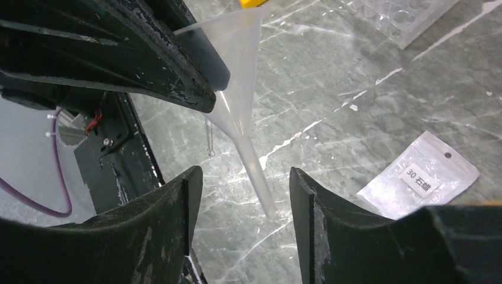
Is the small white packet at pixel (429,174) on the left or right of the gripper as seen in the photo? right
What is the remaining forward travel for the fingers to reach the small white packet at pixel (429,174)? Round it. 5 centimeters
